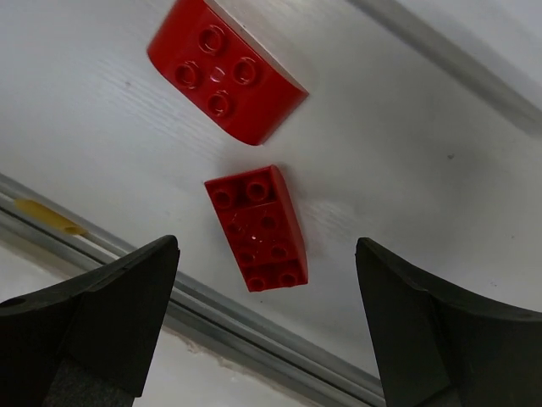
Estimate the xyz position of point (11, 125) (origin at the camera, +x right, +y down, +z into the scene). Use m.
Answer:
(-0.137, -0.038, 0.168)

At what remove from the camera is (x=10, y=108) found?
0.164 metres

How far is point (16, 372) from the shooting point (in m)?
0.061

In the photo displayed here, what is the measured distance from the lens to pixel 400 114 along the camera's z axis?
0.140m

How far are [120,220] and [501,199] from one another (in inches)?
7.64

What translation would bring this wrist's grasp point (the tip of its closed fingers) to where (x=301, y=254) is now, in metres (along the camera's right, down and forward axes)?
(0.017, 0.007, 0.014)

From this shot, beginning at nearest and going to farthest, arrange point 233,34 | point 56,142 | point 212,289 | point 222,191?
1. point 233,34
2. point 222,191
3. point 56,142
4. point 212,289

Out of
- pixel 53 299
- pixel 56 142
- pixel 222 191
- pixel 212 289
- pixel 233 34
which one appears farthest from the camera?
pixel 212 289

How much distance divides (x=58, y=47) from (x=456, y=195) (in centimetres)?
19.2

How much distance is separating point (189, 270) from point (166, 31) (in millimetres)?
126

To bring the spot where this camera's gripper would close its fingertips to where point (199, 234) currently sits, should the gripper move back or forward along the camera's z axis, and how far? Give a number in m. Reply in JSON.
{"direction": "forward", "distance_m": 0.033}

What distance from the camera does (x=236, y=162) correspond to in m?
0.160

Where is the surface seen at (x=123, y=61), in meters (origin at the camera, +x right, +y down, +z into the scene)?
(-0.069, -0.062, 0.146)

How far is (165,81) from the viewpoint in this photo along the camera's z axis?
0.147m

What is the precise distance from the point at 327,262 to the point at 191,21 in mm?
128

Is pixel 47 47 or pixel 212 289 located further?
pixel 212 289

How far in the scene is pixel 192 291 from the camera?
20.3cm

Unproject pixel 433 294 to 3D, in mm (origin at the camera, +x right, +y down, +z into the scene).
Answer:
(39, 23, 82)

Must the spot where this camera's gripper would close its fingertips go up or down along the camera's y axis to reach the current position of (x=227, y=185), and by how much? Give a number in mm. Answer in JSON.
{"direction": "up", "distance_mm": 26}

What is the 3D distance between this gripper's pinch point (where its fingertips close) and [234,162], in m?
0.042

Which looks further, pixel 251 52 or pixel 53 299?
pixel 251 52

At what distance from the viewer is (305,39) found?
0.132 meters

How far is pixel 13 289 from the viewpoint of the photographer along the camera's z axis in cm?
21.5

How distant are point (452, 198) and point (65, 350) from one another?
0.155m

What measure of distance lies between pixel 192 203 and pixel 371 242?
3.64 inches

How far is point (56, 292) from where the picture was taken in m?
0.084

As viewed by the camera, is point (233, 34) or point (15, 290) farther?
point (15, 290)
